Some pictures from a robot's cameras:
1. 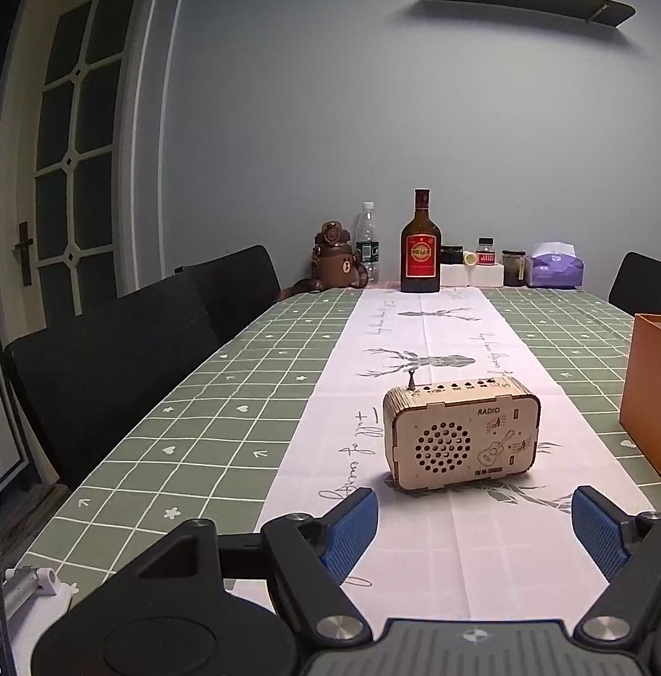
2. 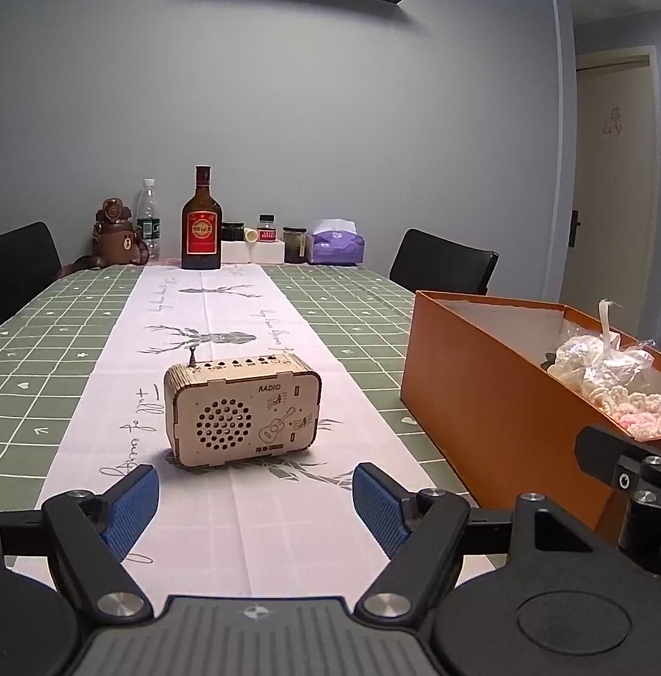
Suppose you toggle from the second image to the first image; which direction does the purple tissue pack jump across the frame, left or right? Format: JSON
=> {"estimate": "right"}
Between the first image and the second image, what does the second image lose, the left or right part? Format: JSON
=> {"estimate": "left"}
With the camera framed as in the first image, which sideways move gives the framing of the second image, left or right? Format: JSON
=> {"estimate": "right"}
